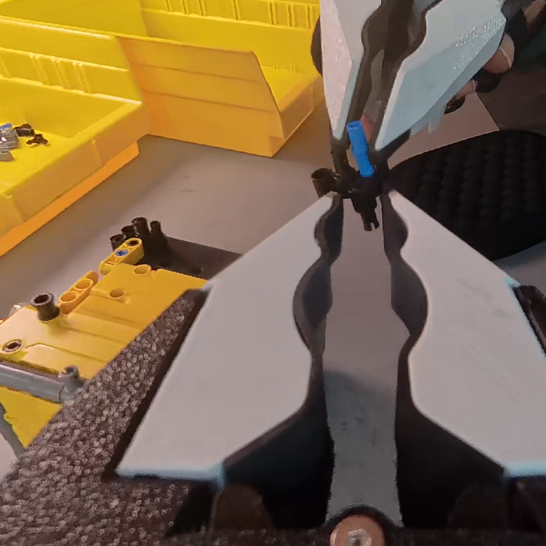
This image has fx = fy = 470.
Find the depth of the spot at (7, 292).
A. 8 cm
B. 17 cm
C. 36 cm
C. 36 cm
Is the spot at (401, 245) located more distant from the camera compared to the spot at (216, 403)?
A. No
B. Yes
B. Yes
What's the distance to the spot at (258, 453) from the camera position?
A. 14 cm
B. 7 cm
B. 7 cm
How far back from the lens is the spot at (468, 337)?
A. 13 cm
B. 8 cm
B. 8 cm
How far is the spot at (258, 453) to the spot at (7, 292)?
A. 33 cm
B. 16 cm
A. 33 cm
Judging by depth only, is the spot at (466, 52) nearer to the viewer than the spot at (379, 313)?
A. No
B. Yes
B. Yes
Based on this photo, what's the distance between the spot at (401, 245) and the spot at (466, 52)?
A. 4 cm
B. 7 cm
B. 7 cm
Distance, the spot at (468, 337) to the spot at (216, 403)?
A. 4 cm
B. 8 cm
A. 4 cm
